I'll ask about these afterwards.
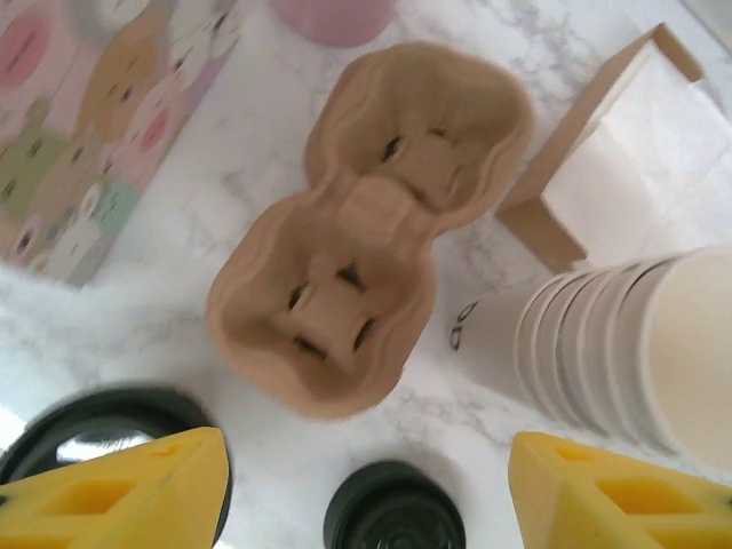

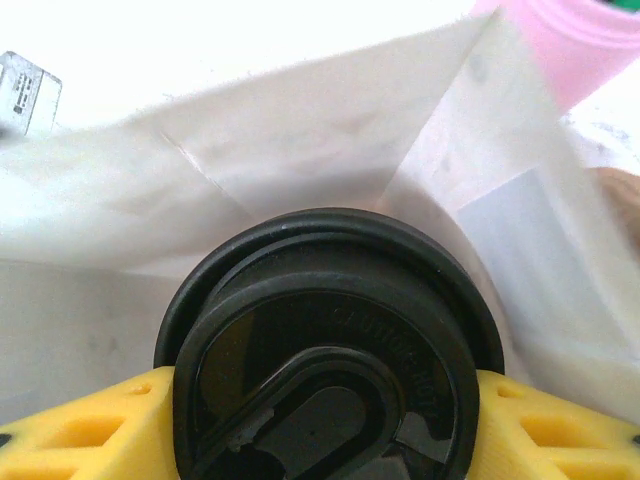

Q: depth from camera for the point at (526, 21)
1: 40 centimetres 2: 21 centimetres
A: 2
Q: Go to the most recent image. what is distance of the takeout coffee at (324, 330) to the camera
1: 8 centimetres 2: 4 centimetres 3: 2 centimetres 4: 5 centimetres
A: 1
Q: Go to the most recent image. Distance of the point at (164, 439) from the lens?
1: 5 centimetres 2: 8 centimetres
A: 2
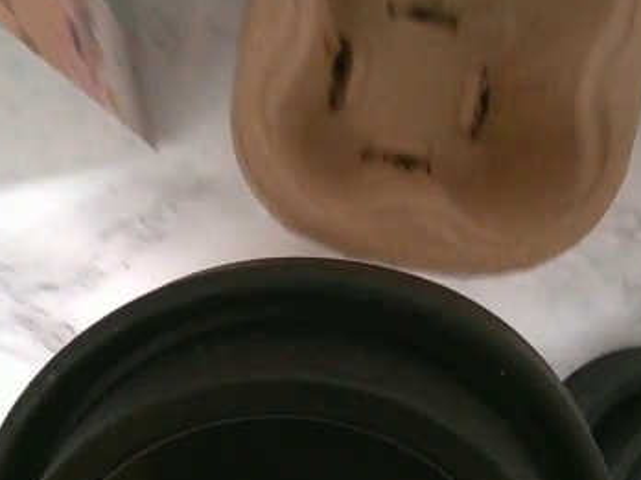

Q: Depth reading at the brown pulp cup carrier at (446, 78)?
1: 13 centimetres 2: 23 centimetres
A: 2
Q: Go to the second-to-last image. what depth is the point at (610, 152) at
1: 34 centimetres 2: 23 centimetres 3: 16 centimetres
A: 1
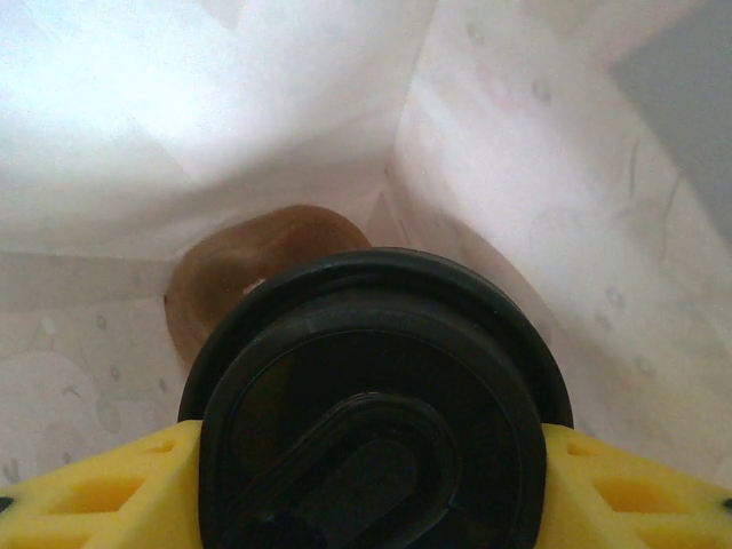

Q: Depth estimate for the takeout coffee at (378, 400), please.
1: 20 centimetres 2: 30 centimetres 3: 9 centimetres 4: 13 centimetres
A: 3
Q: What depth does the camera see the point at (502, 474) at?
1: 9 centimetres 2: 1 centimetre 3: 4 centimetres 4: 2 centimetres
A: 1
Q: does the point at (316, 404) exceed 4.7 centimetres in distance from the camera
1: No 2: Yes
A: 2
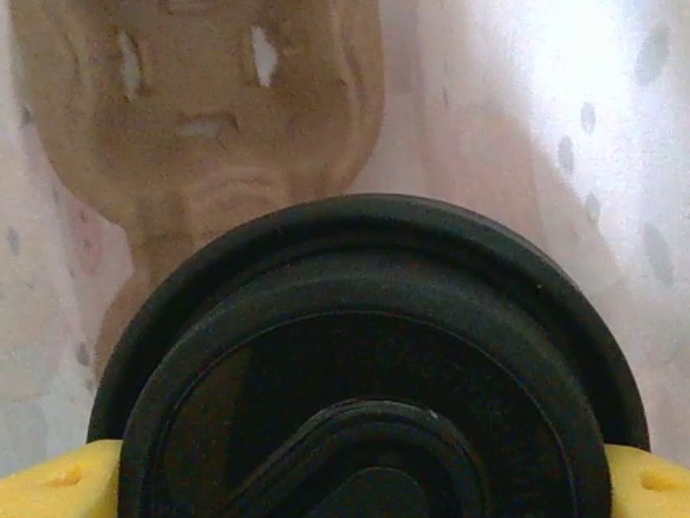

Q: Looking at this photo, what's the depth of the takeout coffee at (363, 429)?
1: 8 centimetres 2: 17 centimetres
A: 1
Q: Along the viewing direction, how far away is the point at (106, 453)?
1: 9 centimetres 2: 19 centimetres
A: 1
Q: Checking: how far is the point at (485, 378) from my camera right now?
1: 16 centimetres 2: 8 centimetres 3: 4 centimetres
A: 2
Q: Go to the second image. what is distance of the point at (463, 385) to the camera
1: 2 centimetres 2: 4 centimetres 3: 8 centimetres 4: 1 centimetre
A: 3
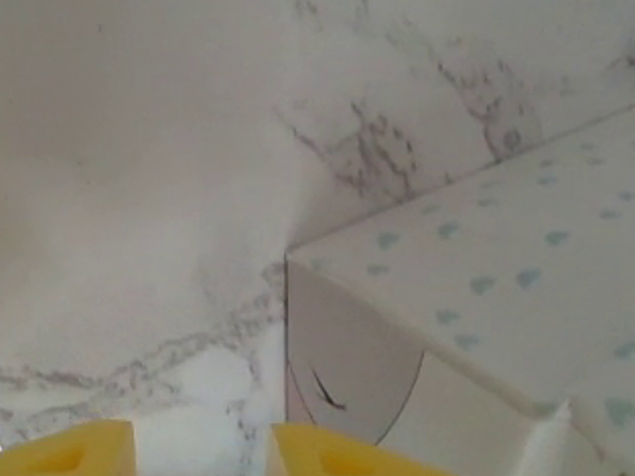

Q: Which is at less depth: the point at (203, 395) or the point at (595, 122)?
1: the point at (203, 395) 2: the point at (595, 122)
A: 1
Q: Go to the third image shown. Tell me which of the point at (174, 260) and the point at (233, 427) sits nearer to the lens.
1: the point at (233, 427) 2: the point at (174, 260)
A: 1
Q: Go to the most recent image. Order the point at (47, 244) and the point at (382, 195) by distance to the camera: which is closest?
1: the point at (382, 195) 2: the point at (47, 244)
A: 2
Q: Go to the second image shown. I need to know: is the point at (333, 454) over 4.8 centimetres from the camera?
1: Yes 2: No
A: 1
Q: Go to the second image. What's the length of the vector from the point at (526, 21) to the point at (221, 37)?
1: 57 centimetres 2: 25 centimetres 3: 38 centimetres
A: 2
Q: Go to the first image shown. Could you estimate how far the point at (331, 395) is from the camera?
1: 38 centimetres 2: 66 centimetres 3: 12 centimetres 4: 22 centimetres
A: 4
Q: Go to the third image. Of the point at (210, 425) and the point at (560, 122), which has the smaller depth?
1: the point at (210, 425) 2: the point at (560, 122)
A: 1
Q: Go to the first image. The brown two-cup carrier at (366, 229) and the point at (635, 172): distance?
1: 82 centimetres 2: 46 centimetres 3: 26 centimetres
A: 3
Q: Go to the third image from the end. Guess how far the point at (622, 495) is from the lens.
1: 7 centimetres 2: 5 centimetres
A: 1
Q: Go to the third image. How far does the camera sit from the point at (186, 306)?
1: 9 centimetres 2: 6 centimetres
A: 1
